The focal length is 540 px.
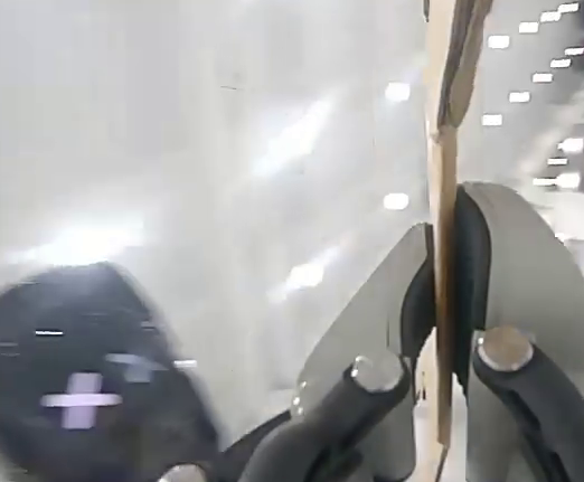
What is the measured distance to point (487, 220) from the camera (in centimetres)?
10.1

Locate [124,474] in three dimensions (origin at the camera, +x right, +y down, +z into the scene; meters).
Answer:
(-0.124, 0.180, 0.454)

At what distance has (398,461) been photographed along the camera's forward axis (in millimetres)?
90

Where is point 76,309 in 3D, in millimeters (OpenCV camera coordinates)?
(-176, 57, 507)

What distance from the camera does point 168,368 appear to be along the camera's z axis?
1.695ft

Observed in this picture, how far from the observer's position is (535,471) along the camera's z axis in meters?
0.07

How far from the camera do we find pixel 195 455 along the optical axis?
48.8 centimetres

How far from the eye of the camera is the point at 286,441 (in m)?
0.08

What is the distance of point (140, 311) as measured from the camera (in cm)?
54.5

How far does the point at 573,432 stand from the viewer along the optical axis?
0.07m

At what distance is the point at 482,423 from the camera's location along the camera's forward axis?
84 mm
